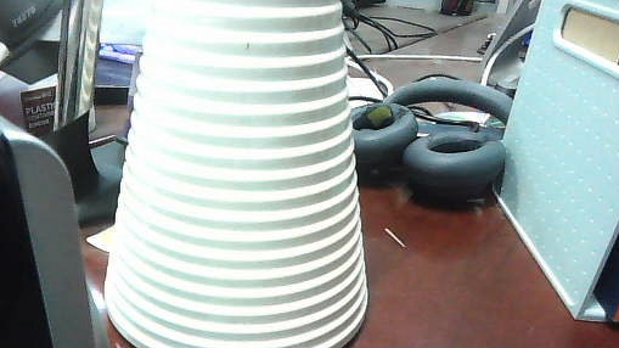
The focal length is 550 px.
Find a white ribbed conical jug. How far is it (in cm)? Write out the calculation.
Location: (237, 275)
Endpoints: (125, 167), (354, 167)
Size in the image = 354 − 125 = 229 px
True size ≈ 12.1 cm
Distance = focal length × true size ÷ size in the image = 550 × 12.1 ÷ 229 = 29.1 cm
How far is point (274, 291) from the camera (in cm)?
27.7
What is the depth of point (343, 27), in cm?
27.2
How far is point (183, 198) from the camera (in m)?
0.266
